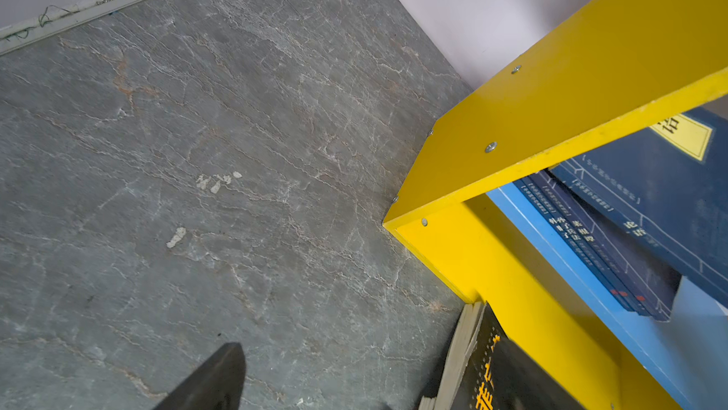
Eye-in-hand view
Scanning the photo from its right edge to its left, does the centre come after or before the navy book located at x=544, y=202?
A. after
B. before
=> A.
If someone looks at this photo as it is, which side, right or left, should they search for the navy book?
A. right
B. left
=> A.
